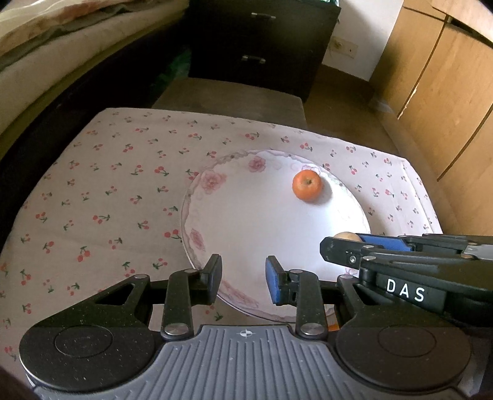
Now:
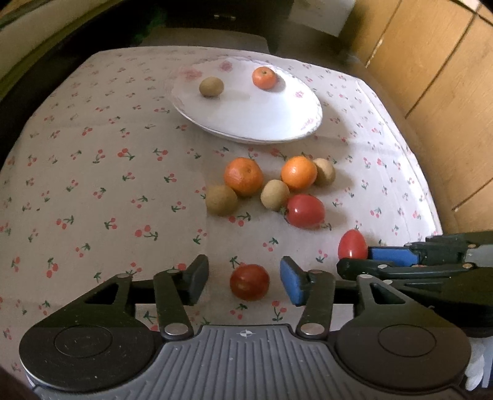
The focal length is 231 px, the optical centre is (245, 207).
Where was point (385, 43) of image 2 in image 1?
[420, 94]
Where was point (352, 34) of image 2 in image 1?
[384, 80]
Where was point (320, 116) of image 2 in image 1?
hidden
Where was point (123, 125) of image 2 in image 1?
[126, 254]
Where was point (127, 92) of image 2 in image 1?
[132, 192]
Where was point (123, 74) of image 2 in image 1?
[129, 158]
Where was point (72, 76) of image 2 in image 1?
[72, 146]
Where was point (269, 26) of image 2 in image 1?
[301, 72]
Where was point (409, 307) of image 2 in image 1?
on the gripper
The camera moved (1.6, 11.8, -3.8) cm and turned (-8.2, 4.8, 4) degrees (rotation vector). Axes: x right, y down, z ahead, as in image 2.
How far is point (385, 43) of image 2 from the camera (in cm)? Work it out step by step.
In image 1: (420, 94)
Lens distortion: too large to triangulate
Estimated depth ≈ 72.7 cm
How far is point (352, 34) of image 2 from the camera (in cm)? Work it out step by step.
In image 1: (384, 80)
Lens distortion: too large to triangulate
Estimated depth ≈ 96.6 cm
